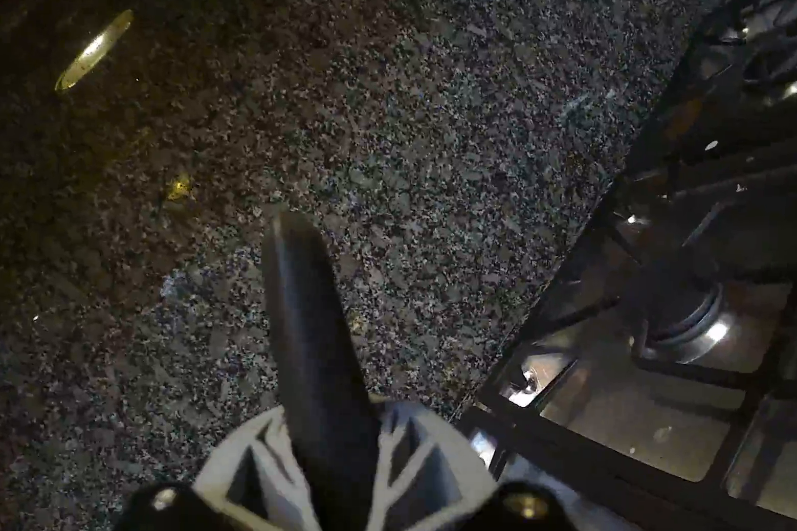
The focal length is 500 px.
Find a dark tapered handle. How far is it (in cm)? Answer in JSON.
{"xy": [322, 383], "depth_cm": 10.5}
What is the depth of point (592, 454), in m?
0.302
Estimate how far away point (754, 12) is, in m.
0.477
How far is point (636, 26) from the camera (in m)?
0.599
